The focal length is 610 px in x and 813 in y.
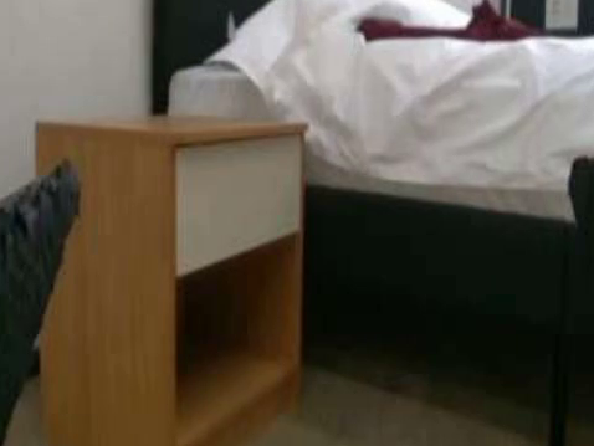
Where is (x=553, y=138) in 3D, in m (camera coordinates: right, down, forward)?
(0.425, -0.106, 1.017)

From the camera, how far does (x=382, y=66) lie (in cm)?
119.8

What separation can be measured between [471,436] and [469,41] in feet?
1.854

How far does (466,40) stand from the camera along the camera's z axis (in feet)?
3.851

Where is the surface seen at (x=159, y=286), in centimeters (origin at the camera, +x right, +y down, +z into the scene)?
(-20.3, 7.0, 89.3)

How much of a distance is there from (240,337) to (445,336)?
0.598 metres

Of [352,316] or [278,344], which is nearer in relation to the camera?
[278,344]

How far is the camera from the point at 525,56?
3.558ft

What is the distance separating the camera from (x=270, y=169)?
42.42 inches

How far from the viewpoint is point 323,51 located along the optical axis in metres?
1.282

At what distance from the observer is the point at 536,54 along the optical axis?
1078 millimetres

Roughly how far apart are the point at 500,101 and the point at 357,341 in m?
0.645

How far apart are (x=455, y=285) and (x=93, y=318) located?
0.640 m

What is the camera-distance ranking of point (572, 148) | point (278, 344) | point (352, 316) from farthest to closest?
point (352, 316) > point (278, 344) > point (572, 148)

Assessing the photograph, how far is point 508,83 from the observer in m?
1.072

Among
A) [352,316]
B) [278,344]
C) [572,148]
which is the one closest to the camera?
[572,148]

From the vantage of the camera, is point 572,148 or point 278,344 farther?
point 278,344

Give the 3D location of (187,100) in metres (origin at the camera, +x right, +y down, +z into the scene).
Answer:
(-0.267, -0.224, 1.455)

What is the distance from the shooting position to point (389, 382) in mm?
1360

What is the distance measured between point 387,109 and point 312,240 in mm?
265

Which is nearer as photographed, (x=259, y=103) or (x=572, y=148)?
(x=572, y=148)

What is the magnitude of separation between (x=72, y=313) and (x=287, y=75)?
0.555m

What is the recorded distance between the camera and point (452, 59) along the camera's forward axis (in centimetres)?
114.0
